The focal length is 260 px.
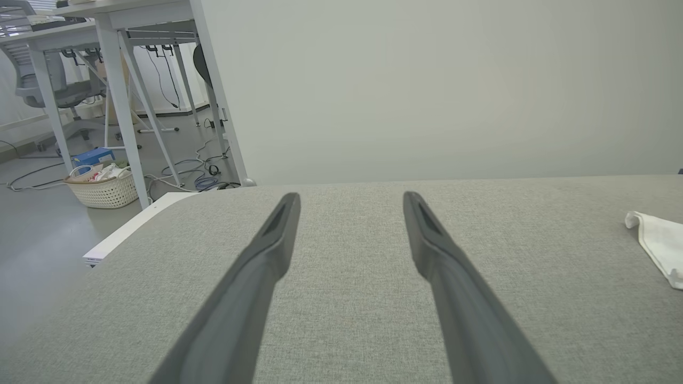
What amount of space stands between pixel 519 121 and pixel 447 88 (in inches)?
7.39

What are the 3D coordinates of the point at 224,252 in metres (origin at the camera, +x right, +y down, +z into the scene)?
(-0.146, 0.086, 0.323)

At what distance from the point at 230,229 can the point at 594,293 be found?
1.366 ft

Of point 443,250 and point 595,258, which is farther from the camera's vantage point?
point 595,258

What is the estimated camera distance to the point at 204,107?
274.3 cm

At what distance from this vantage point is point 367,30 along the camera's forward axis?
0.545 m

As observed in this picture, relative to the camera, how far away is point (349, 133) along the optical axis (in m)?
0.668

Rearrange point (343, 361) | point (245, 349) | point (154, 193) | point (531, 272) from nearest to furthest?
point (245, 349)
point (343, 361)
point (531, 272)
point (154, 193)

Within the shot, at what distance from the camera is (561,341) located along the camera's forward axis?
0.649ft

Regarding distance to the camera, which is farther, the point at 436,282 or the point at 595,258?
the point at 595,258

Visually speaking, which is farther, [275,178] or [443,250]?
[275,178]

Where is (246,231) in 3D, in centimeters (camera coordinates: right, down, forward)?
(-13.0, 6.6, 35.7)

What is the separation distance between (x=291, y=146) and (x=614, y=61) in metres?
0.745

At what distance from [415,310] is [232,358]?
214mm

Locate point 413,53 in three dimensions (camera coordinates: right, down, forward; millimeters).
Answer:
(158, -282, 553)

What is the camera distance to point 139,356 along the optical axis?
0.711 ft

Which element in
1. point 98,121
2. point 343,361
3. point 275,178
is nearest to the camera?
point 343,361

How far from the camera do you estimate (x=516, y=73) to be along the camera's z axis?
54.2 cm

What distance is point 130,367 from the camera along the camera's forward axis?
20.9 cm

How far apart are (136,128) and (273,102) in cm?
257.7

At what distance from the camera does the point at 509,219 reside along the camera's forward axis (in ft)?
1.095

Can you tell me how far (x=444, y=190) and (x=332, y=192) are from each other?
0.603 ft

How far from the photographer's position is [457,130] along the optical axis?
622mm
